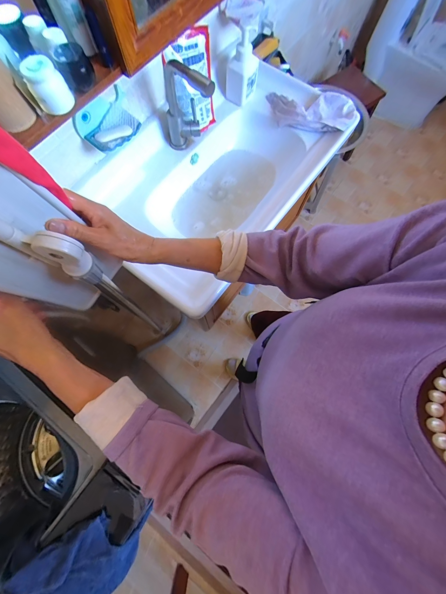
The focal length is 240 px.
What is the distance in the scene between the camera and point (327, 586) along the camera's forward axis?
0.517 ft

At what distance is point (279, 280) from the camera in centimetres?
37.1

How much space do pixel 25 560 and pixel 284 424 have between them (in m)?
0.487

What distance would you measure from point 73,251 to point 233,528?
30.5cm

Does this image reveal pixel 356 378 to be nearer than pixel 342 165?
Yes

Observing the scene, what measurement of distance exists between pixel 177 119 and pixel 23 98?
1.295 ft

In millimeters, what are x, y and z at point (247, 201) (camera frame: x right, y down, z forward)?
(84, -323, 830)

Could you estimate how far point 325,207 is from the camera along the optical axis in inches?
64.25

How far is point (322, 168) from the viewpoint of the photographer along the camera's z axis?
0.733 metres

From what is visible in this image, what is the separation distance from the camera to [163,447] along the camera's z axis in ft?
0.943

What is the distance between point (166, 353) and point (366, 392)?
1.239m

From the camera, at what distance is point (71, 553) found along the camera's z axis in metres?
0.382

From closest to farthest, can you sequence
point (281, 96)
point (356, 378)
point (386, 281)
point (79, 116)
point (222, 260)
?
point (356, 378), point (386, 281), point (222, 260), point (79, 116), point (281, 96)

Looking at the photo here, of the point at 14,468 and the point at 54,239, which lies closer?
the point at 54,239

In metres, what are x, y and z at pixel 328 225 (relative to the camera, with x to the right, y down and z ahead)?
(0.155, -0.105, 0.360)

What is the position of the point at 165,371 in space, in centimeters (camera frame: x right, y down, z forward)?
(-31.1, 40.0, 132.3)

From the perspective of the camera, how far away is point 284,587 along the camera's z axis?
17.7cm

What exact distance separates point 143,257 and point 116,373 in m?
0.993

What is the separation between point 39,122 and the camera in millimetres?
427

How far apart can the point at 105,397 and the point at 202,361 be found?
3.626 feet

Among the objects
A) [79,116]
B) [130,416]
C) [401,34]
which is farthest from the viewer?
[401,34]

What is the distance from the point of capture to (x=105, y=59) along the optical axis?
17.81 inches
